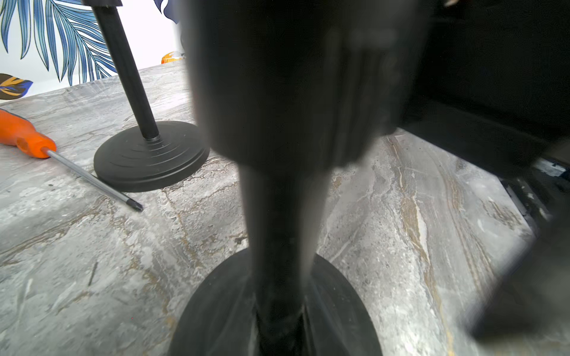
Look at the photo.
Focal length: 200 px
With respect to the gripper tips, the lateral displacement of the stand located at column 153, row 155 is 13.2 centimetres to the left.
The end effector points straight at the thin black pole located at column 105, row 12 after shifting 13.1 centimetres to the left and 11.8 centimetres up.
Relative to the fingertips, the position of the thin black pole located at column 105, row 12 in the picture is higher.
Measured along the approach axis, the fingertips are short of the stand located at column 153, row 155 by 12.7 centimetres.
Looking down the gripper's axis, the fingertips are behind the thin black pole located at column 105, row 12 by 11.9 centimetres.
